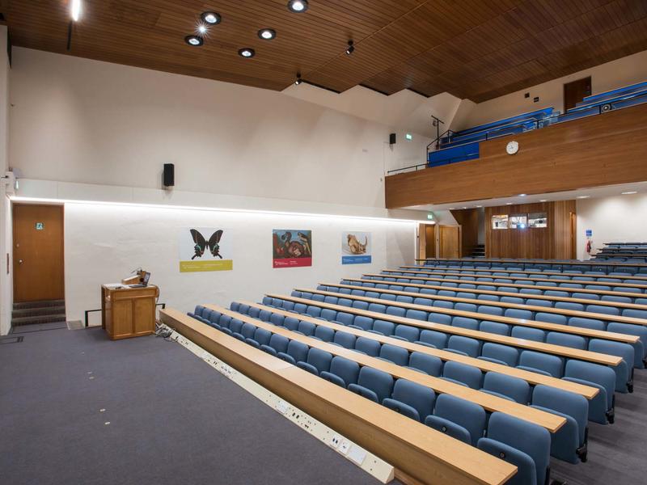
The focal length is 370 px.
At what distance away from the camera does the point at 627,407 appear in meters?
3.80

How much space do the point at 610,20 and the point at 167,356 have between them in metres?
11.3

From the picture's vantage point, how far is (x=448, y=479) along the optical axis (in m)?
1.91

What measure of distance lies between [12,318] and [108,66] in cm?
523

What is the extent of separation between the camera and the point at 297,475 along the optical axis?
85.3 inches

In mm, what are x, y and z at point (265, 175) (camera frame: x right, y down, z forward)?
(-1501, -1753, 9672)

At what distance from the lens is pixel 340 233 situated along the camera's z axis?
11.6 meters

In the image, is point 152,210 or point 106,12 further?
point 152,210

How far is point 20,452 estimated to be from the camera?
2533mm

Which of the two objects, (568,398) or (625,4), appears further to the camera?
(625,4)

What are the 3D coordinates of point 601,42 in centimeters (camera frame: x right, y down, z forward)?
(735, -529, 985)

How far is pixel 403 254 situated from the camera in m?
13.8

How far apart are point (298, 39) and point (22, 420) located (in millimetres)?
7106

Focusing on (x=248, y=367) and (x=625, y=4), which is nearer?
(x=248, y=367)

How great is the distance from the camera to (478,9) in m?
6.90

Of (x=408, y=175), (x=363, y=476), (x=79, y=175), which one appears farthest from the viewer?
(x=408, y=175)

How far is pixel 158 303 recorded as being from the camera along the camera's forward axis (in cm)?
812

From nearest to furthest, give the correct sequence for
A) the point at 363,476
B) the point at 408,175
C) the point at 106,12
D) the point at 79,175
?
the point at 363,476, the point at 106,12, the point at 79,175, the point at 408,175

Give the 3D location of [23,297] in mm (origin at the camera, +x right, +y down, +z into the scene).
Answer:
(-6155, 1135, 7633)

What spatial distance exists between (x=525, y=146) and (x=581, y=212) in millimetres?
6916

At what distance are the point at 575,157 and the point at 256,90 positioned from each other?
7.81m

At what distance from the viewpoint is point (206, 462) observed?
234 centimetres

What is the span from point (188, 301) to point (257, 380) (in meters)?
5.46
